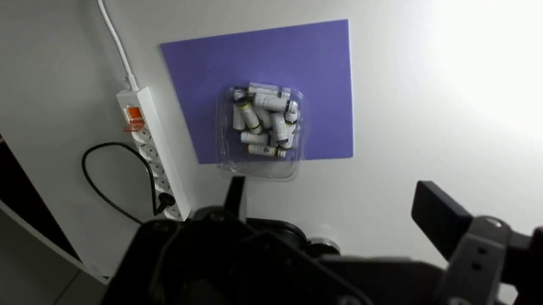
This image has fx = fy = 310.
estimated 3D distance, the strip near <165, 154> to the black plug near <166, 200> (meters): 0.114
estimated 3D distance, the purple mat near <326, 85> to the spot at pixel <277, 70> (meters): 0.092
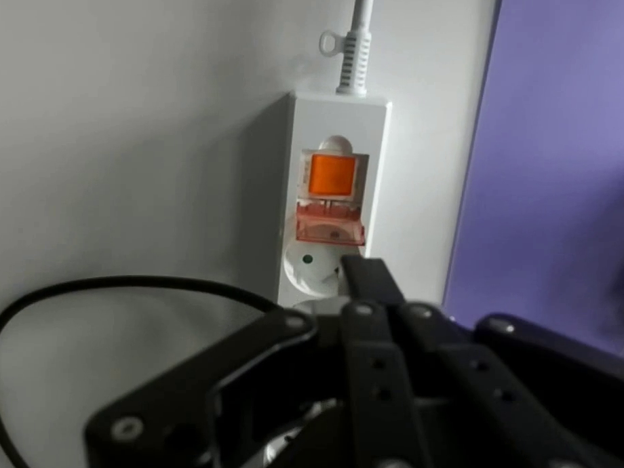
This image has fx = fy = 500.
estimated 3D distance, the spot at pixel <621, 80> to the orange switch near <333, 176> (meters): 0.162
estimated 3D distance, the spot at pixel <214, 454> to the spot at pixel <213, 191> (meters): 0.218
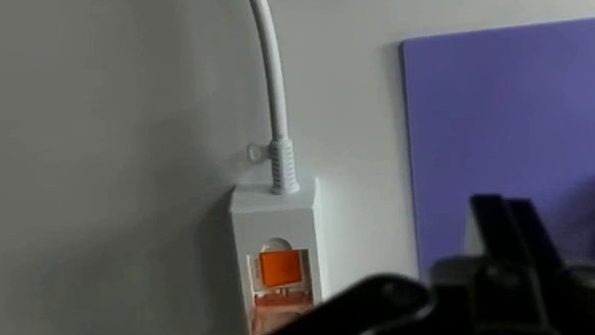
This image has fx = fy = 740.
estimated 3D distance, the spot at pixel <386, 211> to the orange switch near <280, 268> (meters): 0.072
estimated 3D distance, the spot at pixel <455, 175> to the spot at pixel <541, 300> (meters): 0.312
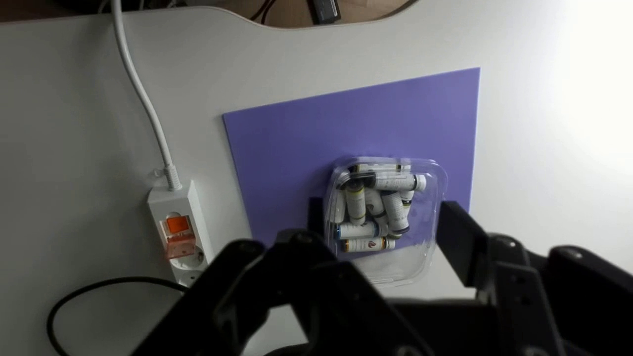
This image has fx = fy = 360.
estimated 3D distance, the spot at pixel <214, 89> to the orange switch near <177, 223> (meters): 0.163
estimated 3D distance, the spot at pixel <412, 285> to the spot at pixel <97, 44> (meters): 0.554
